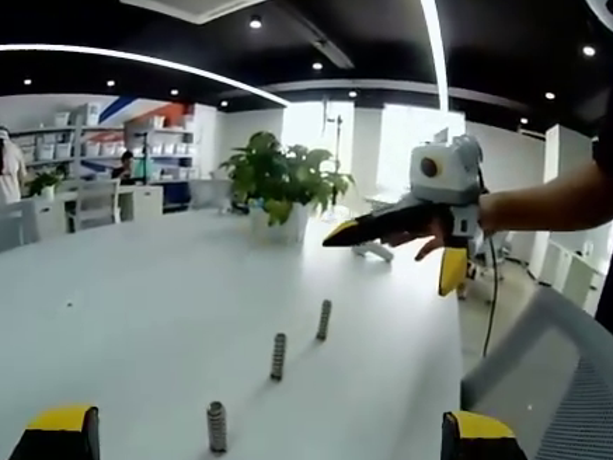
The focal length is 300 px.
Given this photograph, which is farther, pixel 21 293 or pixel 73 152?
pixel 73 152

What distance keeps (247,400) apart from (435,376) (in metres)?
0.24

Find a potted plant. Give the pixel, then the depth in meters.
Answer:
[285,180], 0.868 meters

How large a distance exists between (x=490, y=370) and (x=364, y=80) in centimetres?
549.6

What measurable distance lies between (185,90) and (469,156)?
21.835 feet

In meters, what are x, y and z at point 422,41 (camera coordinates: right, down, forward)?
(1.683, -2.728, 3.369)

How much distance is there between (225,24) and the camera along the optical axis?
3399 millimetres

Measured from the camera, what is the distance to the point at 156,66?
4.47 meters

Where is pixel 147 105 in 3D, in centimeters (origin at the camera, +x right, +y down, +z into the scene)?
(-305.0, -263.0, 500.3)

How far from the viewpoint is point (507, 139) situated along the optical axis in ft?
14.07

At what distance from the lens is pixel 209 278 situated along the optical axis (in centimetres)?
57.3

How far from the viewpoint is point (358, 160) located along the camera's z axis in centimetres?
543.4

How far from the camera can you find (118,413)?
0.20 metres

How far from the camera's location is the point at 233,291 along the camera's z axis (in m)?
0.53

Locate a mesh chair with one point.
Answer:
(592,404)

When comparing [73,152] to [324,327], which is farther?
[73,152]

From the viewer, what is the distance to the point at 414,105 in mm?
4953

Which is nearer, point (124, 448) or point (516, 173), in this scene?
point (124, 448)

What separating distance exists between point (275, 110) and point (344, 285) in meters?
6.43
